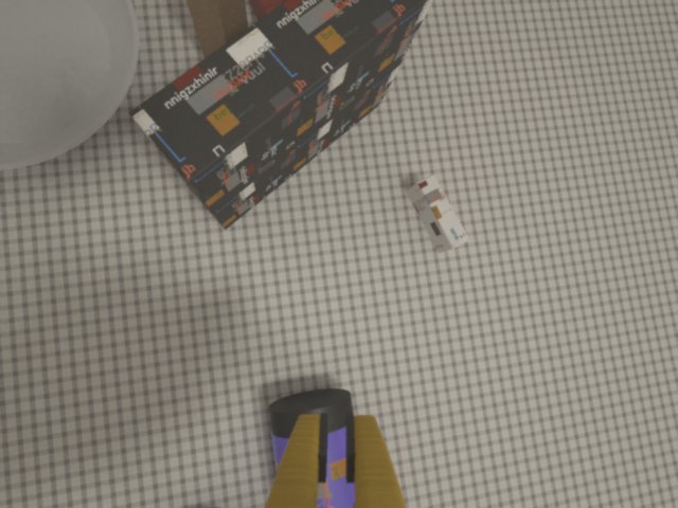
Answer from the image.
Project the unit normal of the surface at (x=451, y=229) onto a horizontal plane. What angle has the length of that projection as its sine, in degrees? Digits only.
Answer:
1
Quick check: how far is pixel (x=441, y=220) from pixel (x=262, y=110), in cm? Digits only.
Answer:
15.6
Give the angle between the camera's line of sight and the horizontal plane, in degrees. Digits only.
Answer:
80
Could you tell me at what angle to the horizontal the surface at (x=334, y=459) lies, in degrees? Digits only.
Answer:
18
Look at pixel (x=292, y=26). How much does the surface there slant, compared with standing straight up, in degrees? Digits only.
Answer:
90
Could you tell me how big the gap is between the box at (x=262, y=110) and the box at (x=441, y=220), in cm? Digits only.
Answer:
6.5
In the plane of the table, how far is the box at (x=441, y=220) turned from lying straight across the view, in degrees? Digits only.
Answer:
62
